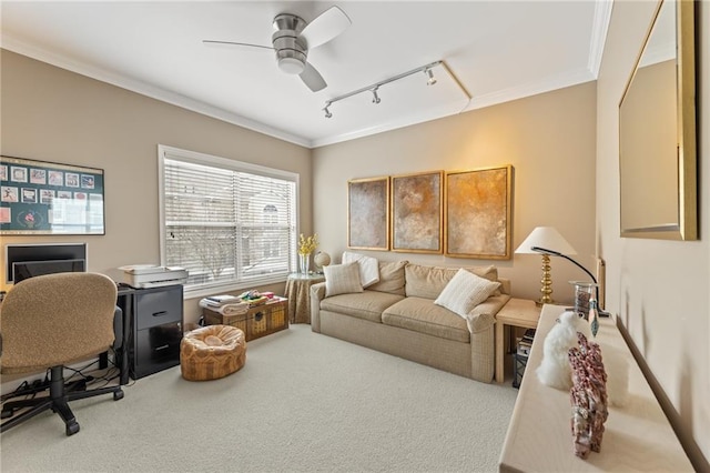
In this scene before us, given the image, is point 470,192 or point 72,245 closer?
point 72,245

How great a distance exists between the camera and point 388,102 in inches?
135

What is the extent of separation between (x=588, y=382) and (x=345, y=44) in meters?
2.57

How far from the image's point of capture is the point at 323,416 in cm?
201

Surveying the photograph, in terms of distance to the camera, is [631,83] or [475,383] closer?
[631,83]

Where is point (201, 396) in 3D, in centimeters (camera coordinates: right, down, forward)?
(-120, 125, 226)

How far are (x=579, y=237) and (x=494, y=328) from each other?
4.28 ft

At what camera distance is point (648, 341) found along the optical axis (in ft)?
3.57

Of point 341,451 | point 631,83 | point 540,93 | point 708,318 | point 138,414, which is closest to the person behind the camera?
point 708,318

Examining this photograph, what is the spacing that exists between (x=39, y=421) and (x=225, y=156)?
290 cm

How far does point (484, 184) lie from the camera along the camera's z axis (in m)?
3.26

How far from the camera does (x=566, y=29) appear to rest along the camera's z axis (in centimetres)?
217

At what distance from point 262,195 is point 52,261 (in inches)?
91.4

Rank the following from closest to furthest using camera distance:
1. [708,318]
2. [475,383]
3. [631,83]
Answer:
[708,318] → [631,83] → [475,383]

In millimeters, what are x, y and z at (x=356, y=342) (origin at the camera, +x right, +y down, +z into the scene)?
(19, 1199, 3281)

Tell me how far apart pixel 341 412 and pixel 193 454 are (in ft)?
3.01

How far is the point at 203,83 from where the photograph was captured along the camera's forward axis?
9.72 ft

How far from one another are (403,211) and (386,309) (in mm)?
1392

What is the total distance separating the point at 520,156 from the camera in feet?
10.1

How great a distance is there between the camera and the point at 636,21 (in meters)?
1.32

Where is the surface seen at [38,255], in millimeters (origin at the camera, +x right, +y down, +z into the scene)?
(-2500, 153, 2289)

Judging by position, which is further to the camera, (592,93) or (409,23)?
(592,93)

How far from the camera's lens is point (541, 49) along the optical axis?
2.41 meters
